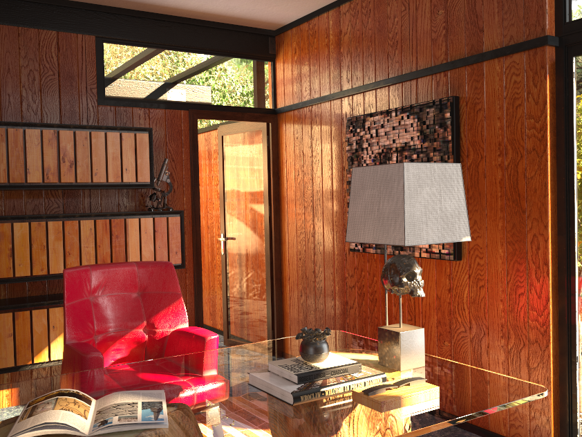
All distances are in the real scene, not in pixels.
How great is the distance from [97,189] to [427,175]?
2.49 metres

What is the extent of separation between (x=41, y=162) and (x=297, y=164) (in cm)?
183

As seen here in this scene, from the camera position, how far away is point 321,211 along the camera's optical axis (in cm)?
436

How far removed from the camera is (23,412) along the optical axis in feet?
5.82

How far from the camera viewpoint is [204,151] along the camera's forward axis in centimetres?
597

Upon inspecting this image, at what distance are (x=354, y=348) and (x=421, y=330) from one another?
40cm

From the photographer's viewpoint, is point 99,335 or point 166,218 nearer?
point 99,335

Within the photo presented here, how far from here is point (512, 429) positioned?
305 centimetres

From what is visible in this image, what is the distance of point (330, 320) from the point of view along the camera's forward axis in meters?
4.31

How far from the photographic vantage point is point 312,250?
14.7 feet

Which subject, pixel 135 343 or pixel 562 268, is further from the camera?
pixel 135 343

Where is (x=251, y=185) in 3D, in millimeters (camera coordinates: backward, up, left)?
(-5021, 269, 326)

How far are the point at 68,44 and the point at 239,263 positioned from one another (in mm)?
2185

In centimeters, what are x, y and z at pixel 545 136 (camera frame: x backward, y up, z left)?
(-284, 38, -117)

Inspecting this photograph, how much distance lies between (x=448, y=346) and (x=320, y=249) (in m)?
1.29

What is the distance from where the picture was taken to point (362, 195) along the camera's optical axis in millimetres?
2195

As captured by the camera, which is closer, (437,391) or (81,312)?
(437,391)

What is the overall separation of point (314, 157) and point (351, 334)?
1883mm

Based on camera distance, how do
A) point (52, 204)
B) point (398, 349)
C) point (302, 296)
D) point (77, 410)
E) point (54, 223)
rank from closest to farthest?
point (77, 410) → point (398, 349) → point (54, 223) → point (52, 204) → point (302, 296)

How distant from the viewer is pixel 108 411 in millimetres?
1759

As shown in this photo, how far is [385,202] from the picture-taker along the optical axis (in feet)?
6.86

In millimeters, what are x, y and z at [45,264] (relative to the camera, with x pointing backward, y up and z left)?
(-3596, -271, 1445)

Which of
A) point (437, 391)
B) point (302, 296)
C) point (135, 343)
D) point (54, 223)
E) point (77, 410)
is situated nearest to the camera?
point (77, 410)
